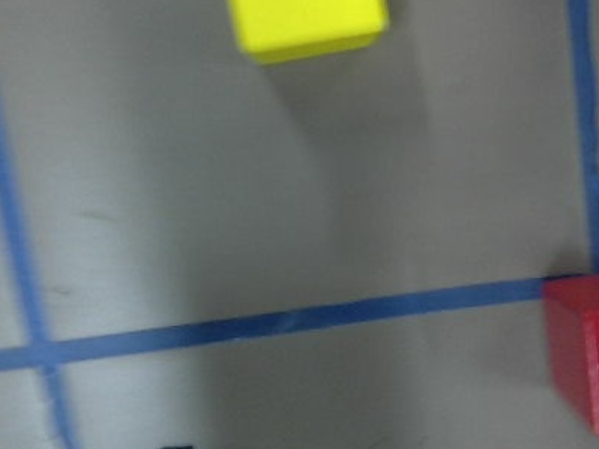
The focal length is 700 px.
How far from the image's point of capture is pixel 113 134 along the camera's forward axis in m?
0.287

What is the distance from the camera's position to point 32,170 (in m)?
0.290

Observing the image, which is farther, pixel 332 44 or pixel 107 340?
pixel 107 340

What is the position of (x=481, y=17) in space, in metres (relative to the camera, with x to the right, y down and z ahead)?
(0.074, -0.085, 0.278)

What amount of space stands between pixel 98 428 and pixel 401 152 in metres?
0.174

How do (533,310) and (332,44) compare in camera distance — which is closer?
(332,44)

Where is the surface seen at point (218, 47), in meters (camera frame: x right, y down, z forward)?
(-0.032, -0.071, 0.281)

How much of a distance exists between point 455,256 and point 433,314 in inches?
1.07

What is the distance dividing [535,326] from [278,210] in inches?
4.82

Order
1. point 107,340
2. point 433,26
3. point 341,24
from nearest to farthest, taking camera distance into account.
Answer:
point 341,24, point 433,26, point 107,340

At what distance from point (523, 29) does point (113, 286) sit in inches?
7.87

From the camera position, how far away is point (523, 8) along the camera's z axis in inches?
10.91

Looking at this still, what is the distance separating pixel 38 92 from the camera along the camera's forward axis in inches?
11.21

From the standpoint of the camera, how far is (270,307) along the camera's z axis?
29.7 cm

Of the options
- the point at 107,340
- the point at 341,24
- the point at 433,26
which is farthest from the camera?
the point at 107,340

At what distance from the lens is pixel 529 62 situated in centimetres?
28.1

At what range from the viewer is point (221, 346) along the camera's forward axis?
30.0 centimetres

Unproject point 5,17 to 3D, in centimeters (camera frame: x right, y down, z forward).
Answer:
(-11.5, -8.2, 28.0)

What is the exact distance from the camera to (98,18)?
0.280 m

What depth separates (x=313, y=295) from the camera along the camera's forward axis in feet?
0.973

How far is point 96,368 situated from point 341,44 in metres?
0.169

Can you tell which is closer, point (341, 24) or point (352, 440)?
point (341, 24)

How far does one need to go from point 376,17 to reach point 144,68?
0.102 m
